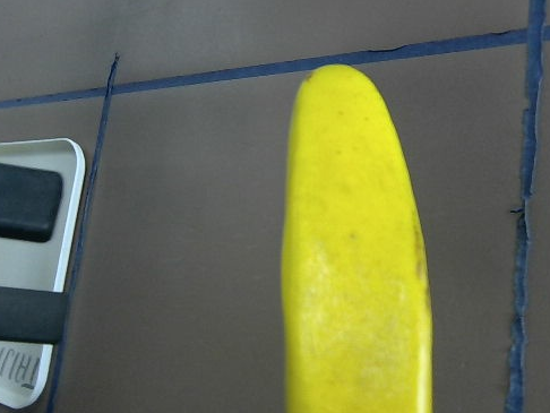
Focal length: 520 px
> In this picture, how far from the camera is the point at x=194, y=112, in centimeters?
About 47.0 cm
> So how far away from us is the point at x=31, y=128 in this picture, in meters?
About 0.608 m
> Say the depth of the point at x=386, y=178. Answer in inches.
About 4.6 in
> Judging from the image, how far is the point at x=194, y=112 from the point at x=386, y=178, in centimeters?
About 37.4 cm
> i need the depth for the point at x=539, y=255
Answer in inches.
About 11.6 in
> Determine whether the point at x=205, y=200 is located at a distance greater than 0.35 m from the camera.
Yes
